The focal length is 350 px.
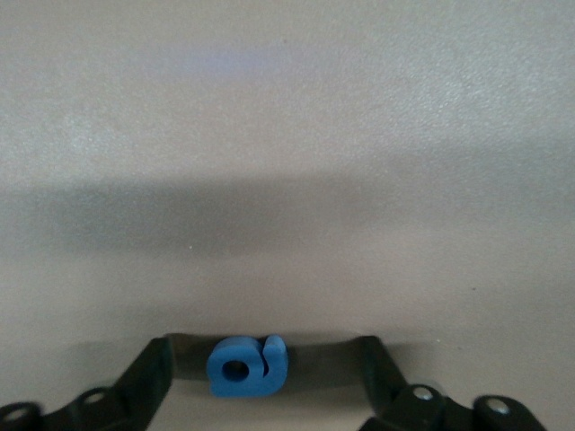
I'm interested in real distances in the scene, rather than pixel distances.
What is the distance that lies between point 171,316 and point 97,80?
0.098 meters

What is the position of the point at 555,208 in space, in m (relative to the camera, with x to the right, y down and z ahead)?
(0.100, -0.003, 0.130)

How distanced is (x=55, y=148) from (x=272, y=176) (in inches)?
3.44

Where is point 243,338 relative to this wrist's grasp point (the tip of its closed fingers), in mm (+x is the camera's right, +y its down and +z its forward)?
(-8, -10, -20)

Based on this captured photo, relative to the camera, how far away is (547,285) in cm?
13.5

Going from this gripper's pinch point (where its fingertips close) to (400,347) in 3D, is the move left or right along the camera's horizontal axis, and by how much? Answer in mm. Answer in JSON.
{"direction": "right", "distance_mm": 56}

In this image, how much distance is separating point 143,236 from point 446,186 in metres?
0.120

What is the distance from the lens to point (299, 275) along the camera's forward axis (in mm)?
140

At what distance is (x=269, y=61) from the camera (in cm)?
12.7

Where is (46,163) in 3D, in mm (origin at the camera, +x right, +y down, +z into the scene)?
(-98, -21, 138)

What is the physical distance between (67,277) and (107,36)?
0.321 ft

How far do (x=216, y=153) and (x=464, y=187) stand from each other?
0.095m

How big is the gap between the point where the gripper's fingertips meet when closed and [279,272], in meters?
0.045

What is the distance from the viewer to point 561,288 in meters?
0.134

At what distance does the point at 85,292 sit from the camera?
0.480 ft

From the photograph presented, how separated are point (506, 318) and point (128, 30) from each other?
0.601 feet

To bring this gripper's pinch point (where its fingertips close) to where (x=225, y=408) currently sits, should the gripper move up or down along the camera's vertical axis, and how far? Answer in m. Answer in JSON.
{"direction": "down", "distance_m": 0.024}

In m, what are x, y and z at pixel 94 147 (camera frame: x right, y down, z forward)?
(-0.077, -0.027, 0.136)

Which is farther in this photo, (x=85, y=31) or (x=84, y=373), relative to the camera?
(x=84, y=373)

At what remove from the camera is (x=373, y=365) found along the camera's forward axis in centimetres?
12.8

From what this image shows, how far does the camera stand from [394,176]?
5.17 inches

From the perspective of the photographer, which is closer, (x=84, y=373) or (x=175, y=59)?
(x=175, y=59)

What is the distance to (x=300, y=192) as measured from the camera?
0.134 m

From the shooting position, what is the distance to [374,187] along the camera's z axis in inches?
5.21
